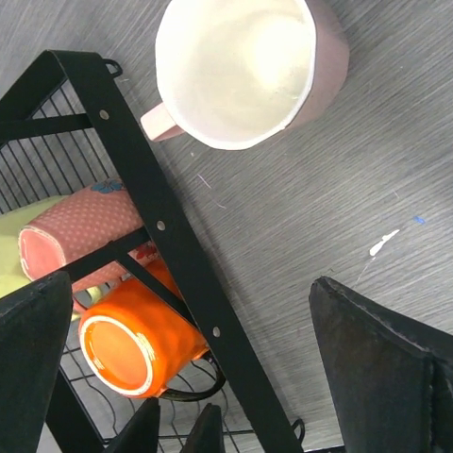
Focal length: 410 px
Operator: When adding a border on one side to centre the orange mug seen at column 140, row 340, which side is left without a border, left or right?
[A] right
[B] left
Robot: [A] right
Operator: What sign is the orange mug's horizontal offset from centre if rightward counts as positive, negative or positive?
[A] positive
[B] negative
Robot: [B] negative
